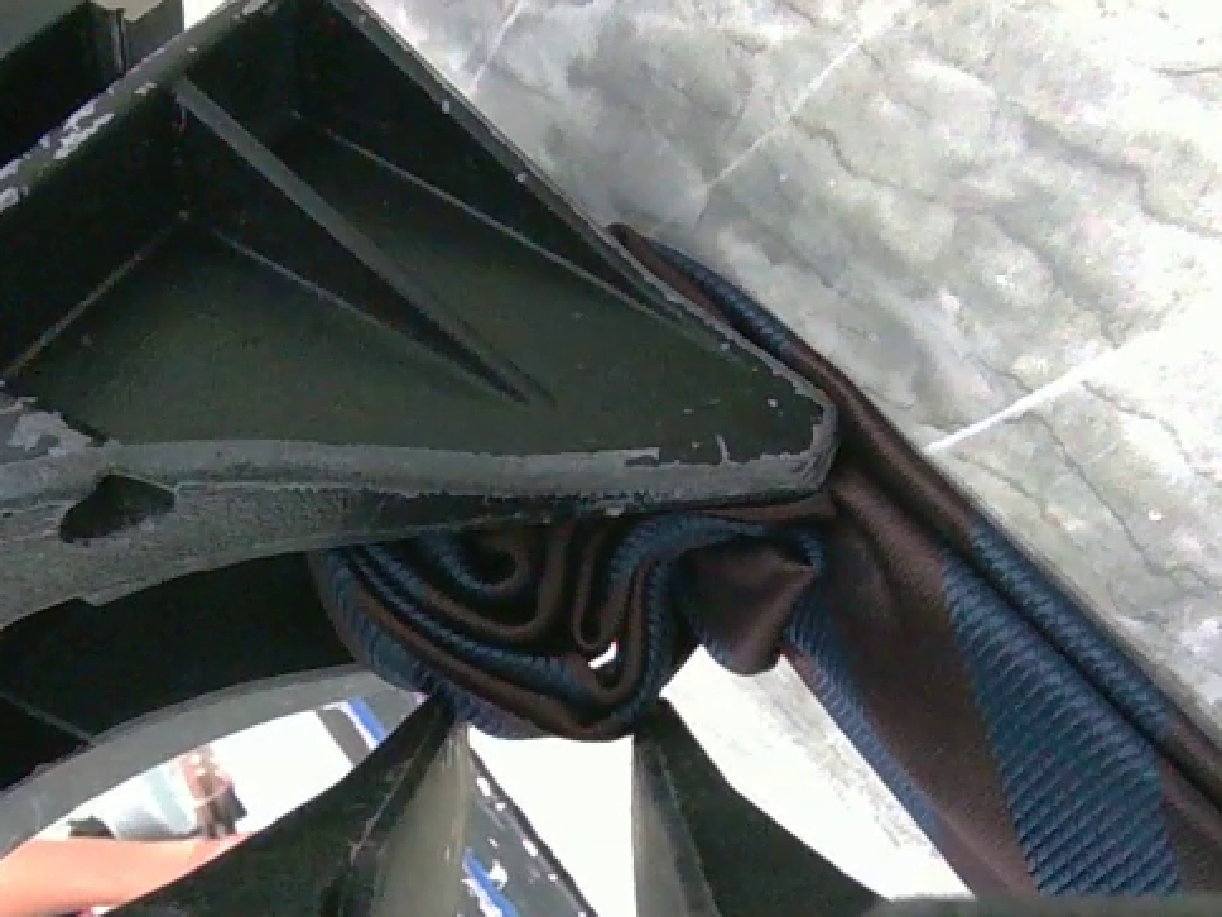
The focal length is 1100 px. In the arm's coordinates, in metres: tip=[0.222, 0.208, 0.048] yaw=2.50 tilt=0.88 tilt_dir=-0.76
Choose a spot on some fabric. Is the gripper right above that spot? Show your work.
Fabric: at (1049, 766)
Spot straight below the gripper: (752, 585)
Gap right in the image ≈ 0.051 m
Gap up in the image ≈ 0.017 m, ignoring height (the point only appears below the landing spot because of the viewpoint)
Image right, in the arm's axes = (cos(yaw), sin(yaw)) = (cos(2.50), sin(2.50)) = (-0.801, 0.598)
Image up, in the arm's axes = (-sin(yaw), cos(yaw)) = (-0.598, -0.801)
Move = gap right × image right + gap up × image up = 0.051 × (-0.801, 0.598) + 0.017 × (-0.598, -0.801) = (-0.051, 0.017) m
New position = tip + move = (0.222, 0.208) + (-0.051, 0.017) = (0.171, 0.225) m
Distance to move = √((-0.051)² + 0.017²) = 0.054 m
Lined up (within 0.02 m)? 0.054 ≥ 0.02, so no
